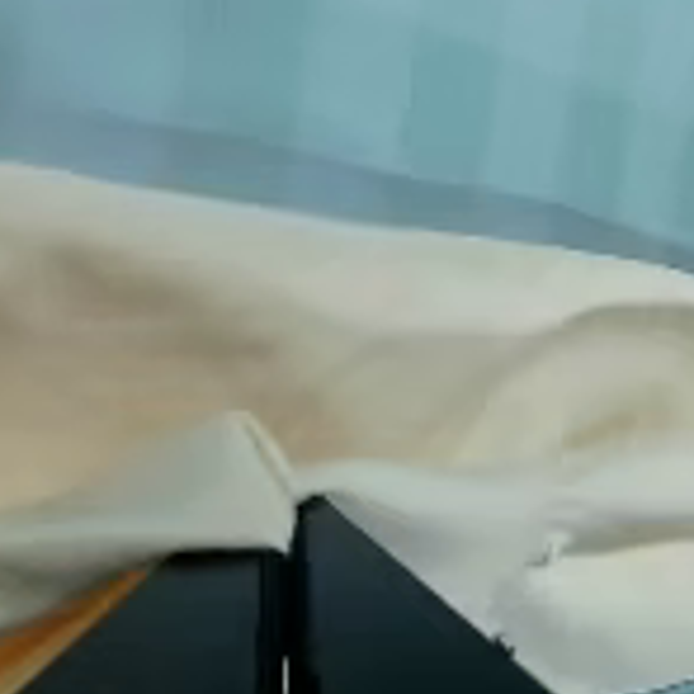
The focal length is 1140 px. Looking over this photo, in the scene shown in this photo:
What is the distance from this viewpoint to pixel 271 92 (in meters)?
0.268

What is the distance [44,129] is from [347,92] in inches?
3.39

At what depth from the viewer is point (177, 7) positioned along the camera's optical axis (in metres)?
0.246

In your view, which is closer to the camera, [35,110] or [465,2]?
[35,110]

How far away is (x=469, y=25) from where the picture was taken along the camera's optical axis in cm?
31.3

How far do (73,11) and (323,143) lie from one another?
7.5cm

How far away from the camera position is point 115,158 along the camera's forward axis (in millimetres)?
241

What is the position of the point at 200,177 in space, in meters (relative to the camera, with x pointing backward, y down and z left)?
(-0.258, -0.039, 0.033)

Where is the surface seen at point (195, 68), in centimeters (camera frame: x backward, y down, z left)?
(-25.2, -6.2, 3.4)

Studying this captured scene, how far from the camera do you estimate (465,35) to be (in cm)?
31.3

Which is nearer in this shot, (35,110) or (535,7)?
(35,110)

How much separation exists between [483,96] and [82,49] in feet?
0.428

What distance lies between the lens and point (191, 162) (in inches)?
10.05

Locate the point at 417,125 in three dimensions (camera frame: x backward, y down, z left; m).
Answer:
(-0.305, -0.060, -0.019)

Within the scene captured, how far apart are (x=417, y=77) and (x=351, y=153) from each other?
0.031m

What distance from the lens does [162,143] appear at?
249 mm

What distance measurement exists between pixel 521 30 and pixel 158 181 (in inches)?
5.26

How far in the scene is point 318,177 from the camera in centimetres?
28.3

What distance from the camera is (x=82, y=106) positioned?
0.767 feet

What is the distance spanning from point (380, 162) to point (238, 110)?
49mm
